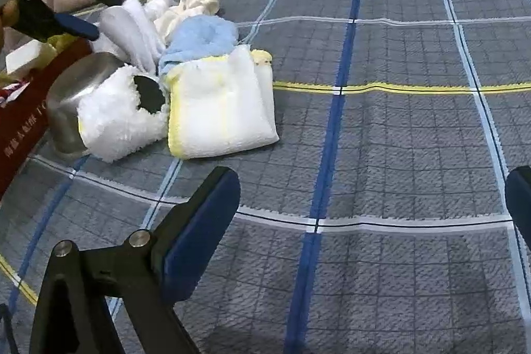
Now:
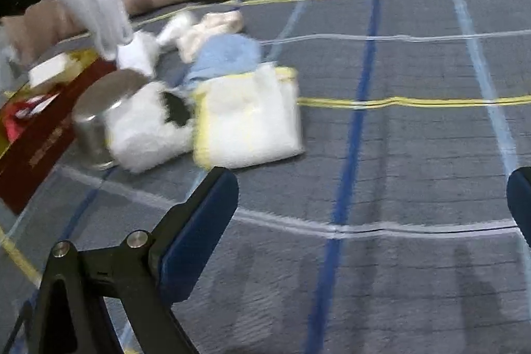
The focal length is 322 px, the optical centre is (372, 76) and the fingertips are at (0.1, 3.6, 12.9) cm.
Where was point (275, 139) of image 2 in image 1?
[250, 126]
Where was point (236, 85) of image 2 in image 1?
[211, 69]
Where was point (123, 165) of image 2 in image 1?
[96, 154]
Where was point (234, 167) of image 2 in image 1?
[207, 155]
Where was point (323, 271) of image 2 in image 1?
[302, 268]
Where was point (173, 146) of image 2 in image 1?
[145, 133]
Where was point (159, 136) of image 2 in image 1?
[130, 123]
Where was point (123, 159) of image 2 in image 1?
[95, 148]
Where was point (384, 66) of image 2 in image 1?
[366, 50]
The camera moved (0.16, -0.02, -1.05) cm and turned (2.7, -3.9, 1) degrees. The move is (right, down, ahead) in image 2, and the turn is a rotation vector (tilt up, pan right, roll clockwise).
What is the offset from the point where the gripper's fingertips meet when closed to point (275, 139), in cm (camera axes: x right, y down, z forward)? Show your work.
Same point in image 1: (250, 126)
Lens distortion: small
With the camera's turn undone = (250, 126) rotated by (-2.7, 3.9, -1) degrees = (275, 142)
Disparity in y = 142 - 139 = 3 px, too small to triangulate
Depth by eye ≈ 19.8 cm
Right of the camera ≈ -6.2 cm
Down from the camera ≈ 4.1 cm
From the fingertips = (right, down, depth) - fingertips = (-6.2, 4.1, 19.8) - (0.1, 3.6, 12.9) = (-6.3, 0.5, 6.9) cm
Between the fingers? no
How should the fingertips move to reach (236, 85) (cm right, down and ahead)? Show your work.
Same point in image 1: (211, 69)
Lens distortion: too large to triangulate
Depth by eye ≈ 21.3 cm
Right of the camera ≈ -9.6 cm
Down from the camera ≈ 0.6 cm
From the fingertips = (right, down, depth) - fingertips = (-9.6, 0.6, 21.3) - (0.1, 3.6, 12.9) = (-9.7, -3.0, 8.4) cm
Between the fingers? no
